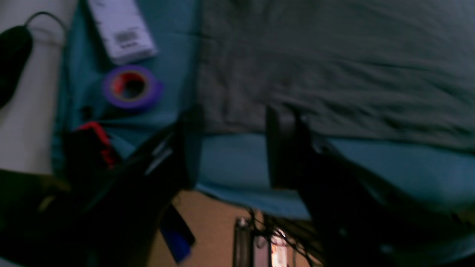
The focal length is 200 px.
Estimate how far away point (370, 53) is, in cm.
26.2
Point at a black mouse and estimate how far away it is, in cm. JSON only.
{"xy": [15, 37], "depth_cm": 21.9}
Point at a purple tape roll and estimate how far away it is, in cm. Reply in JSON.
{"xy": [131, 74], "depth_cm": 21.5}
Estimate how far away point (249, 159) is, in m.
0.216
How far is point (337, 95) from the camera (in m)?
0.240
